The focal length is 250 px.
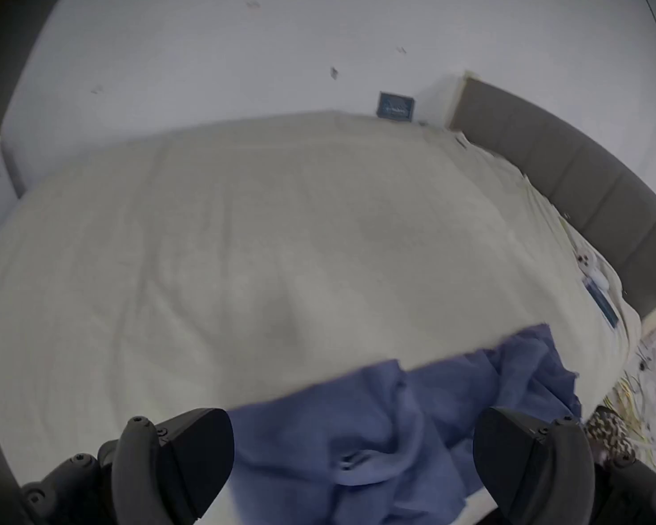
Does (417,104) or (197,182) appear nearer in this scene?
(197,182)

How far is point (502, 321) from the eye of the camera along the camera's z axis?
313mm

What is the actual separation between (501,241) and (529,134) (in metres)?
0.572

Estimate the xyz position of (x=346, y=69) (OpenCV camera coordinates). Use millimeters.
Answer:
(53, -804, 856)

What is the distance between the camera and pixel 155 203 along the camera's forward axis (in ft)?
1.365

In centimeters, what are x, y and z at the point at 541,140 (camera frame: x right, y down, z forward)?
(69.8, -44.7, 58.6)

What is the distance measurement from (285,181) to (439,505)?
0.548m

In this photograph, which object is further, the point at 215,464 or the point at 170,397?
the point at 170,397

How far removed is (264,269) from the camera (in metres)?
0.334

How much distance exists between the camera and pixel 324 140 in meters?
0.670

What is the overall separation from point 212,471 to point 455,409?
0.246 m

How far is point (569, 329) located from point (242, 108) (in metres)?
1.226

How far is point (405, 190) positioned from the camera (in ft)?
1.684

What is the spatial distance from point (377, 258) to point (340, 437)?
25.0 centimetres

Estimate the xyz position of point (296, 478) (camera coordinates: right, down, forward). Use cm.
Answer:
(-3.3, 18.5, 16.4)

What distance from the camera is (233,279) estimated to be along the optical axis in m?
0.318

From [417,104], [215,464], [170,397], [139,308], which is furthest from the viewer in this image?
[417,104]

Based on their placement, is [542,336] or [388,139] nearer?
[542,336]

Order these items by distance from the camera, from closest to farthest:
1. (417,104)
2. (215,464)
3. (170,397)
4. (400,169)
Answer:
(215,464) → (170,397) → (400,169) → (417,104)

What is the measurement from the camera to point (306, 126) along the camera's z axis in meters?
0.771

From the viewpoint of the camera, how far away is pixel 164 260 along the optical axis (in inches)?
12.76

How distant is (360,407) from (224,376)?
14.4 cm

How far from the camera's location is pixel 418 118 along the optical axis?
107.1cm
